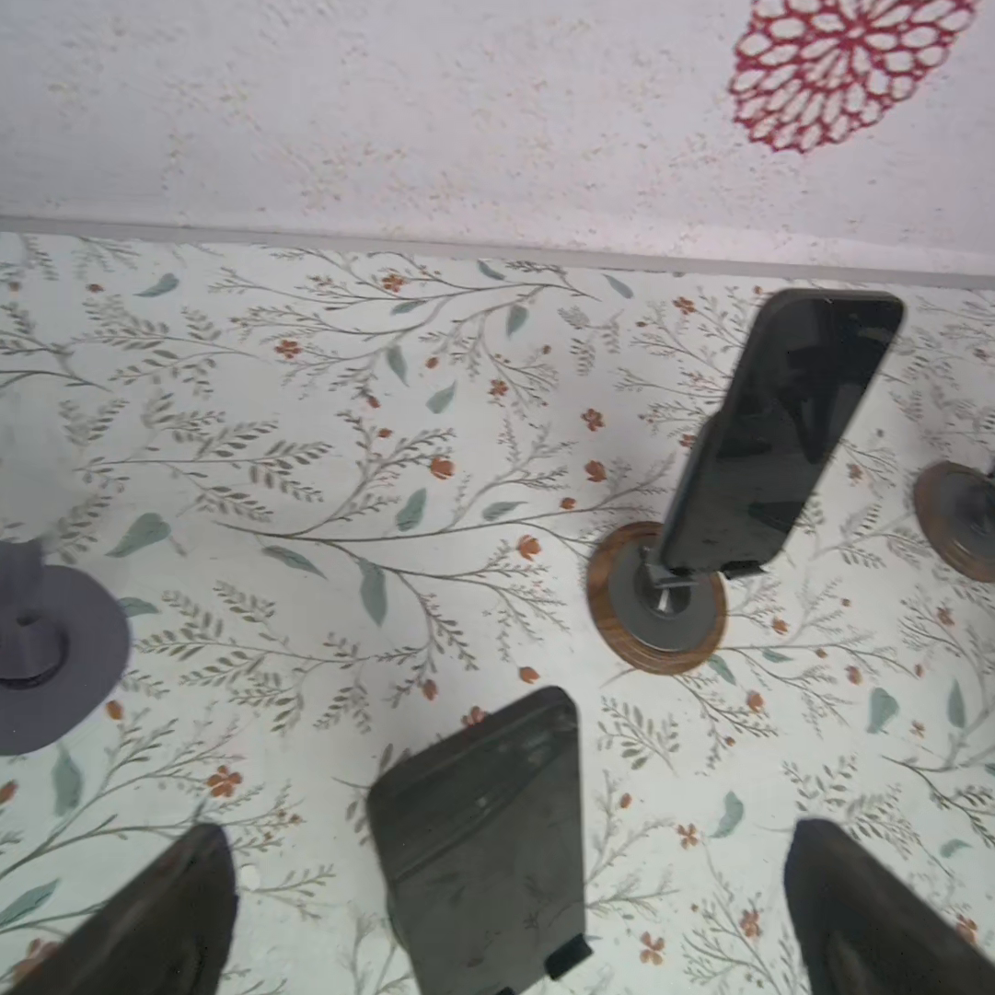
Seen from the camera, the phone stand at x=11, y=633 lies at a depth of 25.8 centimeters.
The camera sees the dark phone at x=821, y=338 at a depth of 25.7 centimeters.
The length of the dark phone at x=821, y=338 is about 14.7 centimeters.
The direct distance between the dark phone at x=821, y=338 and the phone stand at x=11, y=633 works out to 35.7 centimeters.
